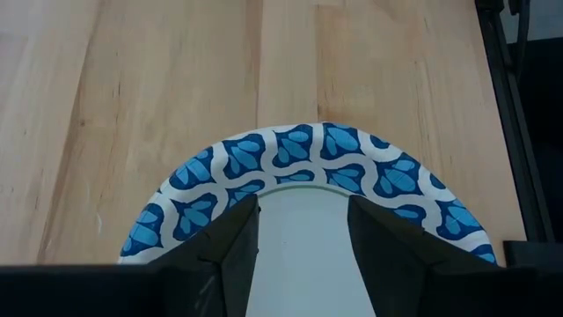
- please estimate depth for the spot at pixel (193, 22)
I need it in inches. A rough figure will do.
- Approximately 9 in.
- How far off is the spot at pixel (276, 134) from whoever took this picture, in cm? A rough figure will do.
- Approximately 16 cm.
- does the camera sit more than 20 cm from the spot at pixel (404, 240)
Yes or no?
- No.
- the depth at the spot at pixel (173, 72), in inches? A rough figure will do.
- Approximately 9 in.
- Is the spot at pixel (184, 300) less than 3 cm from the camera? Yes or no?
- No.
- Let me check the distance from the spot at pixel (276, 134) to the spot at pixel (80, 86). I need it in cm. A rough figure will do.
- Approximately 17 cm.
